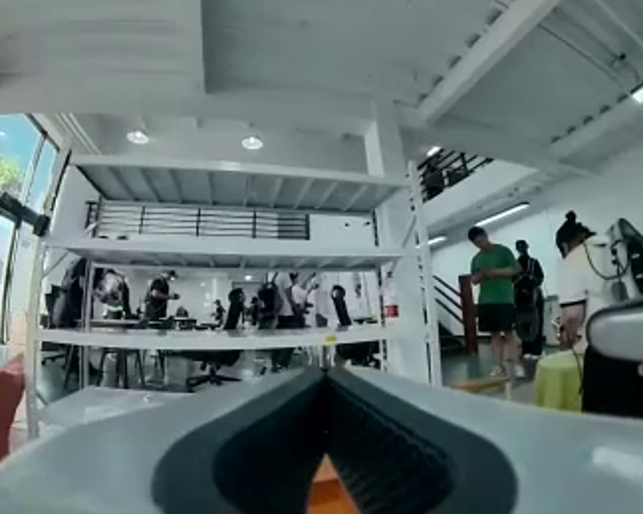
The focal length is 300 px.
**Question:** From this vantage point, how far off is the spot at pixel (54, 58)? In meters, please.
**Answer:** approx. 1.44 m

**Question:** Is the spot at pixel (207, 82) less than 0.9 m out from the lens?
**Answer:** no

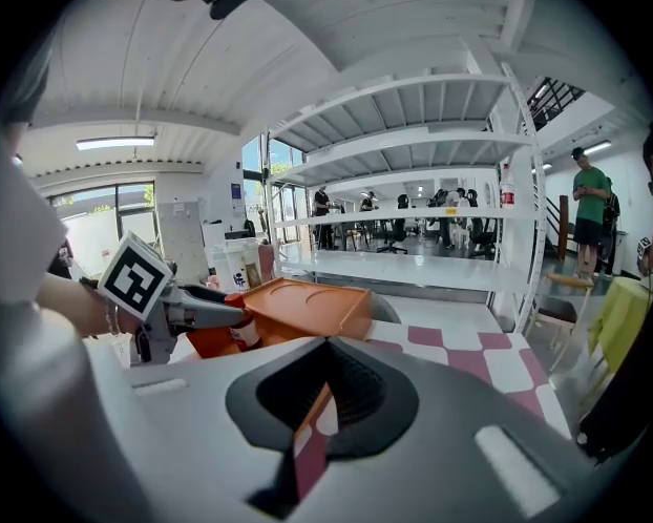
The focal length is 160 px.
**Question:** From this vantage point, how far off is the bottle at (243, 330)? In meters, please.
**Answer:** approx. 0.21 m

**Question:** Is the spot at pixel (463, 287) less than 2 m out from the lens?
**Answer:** yes

